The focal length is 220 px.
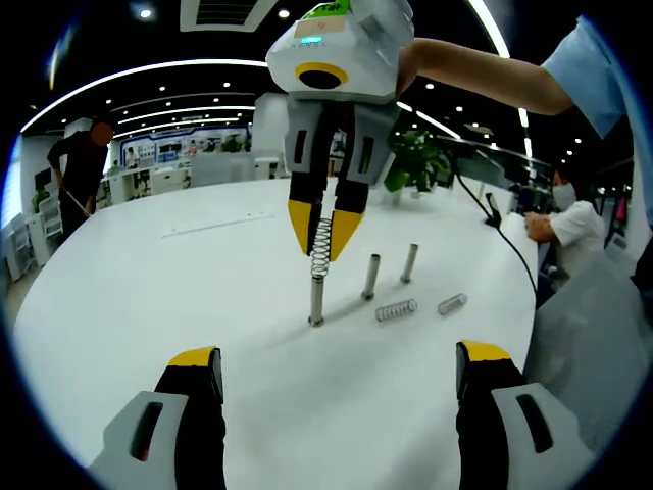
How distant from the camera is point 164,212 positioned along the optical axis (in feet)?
1.662

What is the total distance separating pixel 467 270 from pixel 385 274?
0.599 feet

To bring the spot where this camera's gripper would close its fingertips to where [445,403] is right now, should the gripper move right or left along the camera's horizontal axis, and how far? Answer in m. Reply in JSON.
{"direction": "right", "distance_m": 0.091}

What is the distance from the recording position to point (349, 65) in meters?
0.078

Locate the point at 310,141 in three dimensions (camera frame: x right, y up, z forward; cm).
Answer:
(-1.9, 8.1, 14.9)

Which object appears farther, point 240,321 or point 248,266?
point 248,266

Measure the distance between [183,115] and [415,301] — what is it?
21.610ft

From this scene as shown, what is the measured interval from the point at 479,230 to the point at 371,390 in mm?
692

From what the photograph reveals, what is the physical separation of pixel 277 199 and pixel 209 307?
1.738 ft

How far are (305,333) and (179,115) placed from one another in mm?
6577

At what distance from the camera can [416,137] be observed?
1.998 ft

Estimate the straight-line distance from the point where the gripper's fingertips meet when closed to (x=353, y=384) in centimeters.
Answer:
7.1

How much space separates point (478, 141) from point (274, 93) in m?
5.374

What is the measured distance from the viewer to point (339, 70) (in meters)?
0.083

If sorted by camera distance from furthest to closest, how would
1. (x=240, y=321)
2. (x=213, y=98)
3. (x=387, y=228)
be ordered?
1. (x=213, y=98)
2. (x=387, y=228)
3. (x=240, y=321)

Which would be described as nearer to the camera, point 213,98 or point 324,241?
point 324,241

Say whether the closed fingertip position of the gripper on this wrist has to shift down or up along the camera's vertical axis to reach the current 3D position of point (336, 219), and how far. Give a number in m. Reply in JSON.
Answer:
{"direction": "up", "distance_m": 0.080}

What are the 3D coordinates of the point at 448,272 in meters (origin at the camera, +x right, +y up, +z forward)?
(0.201, -0.042, 0.349)

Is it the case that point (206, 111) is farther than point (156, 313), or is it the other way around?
point (206, 111)

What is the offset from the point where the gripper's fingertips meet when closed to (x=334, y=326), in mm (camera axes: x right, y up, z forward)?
(-5, -24, 107)

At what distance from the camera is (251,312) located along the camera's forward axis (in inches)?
8.83

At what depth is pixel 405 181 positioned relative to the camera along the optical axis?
2.276 ft

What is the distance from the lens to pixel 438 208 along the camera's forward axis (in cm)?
84.0

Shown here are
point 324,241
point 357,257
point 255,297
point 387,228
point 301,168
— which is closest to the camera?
point 301,168

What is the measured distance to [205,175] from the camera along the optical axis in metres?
1.128

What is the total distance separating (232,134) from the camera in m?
4.673

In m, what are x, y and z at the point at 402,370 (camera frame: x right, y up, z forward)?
(0.062, -0.113, 0.173)
